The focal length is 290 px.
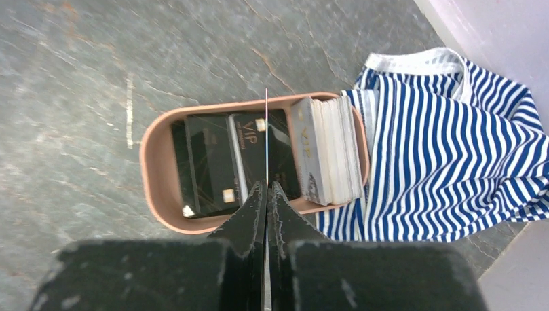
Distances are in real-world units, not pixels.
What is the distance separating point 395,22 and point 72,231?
0.379 metres

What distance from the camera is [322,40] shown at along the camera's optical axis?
0.301 m

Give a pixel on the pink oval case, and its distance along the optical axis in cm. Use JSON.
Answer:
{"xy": [154, 167], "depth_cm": 24.2}

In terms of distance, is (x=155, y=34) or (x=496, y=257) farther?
(x=496, y=257)

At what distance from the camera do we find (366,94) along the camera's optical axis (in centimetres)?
27.3

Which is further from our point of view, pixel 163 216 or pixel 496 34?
pixel 496 34

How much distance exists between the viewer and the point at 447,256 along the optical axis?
33mm

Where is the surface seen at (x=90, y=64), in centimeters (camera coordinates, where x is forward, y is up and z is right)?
(25.9, 8.2, -16.5)

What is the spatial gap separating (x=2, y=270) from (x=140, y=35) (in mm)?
234

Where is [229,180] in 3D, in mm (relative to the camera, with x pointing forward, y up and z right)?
(257, -22, -39)

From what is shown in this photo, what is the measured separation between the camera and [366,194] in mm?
270

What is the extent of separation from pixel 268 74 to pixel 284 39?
0.040 m

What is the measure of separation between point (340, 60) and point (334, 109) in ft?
0.305

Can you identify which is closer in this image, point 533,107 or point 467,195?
point 467,195

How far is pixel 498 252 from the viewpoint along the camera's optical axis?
0.337 metres

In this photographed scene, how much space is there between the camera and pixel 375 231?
28.1cm

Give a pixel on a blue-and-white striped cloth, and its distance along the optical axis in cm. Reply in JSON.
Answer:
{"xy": [446, 153], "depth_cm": 27.1}

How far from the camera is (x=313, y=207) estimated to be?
0.249 metres

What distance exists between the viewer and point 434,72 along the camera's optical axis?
0.321 meters
